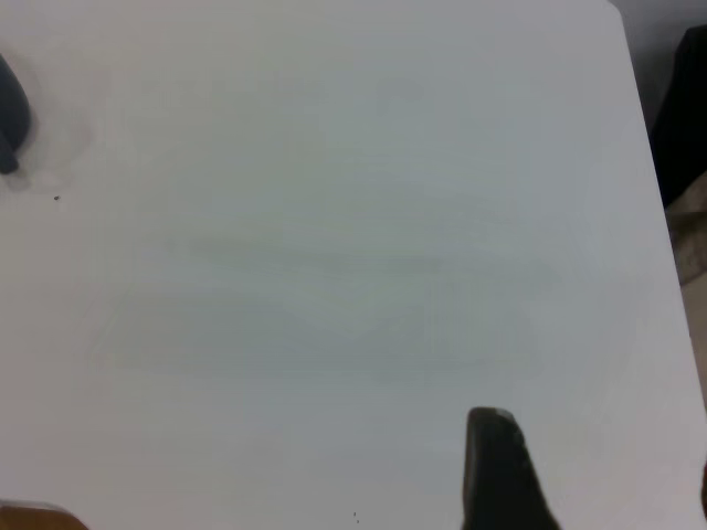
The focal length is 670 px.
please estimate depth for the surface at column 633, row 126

0.639 metres.

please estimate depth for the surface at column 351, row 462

0.465 metres.

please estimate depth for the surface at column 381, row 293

0.534 metres.

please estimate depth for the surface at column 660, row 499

0.464 metres.

